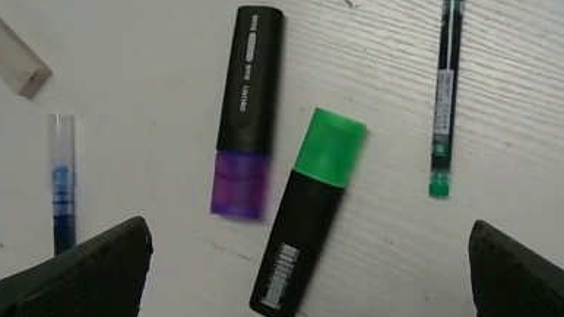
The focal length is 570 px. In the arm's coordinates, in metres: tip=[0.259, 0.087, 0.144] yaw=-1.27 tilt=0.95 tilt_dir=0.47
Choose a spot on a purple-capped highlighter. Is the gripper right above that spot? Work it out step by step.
Purple-capped highlighter: at (247, 110)
Going straight down, the gripper lands at: (382, 215)
Error right in the image ≈ -0.064 m
Error up in the image ≈ 0.050 m
Image right, in the arm's axes = (cos(yaw), sin(yaw)) = (cos(-1.27), sin(-1.27)) = (0.296, -0.955)
Image up, in the arm's axes = (-sin(yaw), cos(yaw)) = (0.955, 0.296)
Move = error right × image right + error up × image up = -0.064 × (0.296, -0.955) + 0.050 × (0.955, 0.296) = (0.029, 0.076) m
New position = tip + move = (0.259, 0.087) + (0.029, 0.076) = (0.288, 0.163) m
Length of the move = √(0.029² + 0.076²) = 0.081 m
Lined up (within 0.02 m)? 0.081 ≥ 0.02, so no
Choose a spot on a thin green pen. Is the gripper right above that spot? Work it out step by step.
Thin green pen: at (450, 44)
Going straight down, the gripper lands at: (382, 215)
Error right in the image ≈ 0.033 m
Error up in the image ≈ 0.080 m
Image right, in the arm's axes = (cos(yaw), sin(yaw)) = (cos(-1.27), sin(-1.27)) = (0.296, -0.955)
Image up, in the arm's axes = (-sin(yaw), cos(yaw)) = (0.955, 0.296)
Move = error right × image right + error up × image up = 0.033 × (0.296, -0.955) + 0.080 × (0.955, 0.296) = (0.086, -0.008) m
New position = tip + move = (0.259, 0.087) + (0.086, -0.008) = (0.345, 0.079) m
Length of the move = √(0.086² + (-0.008)²) = 0.086 m
Lined up (within 0.02 m)? 0.086 ≥ 0.02, so no
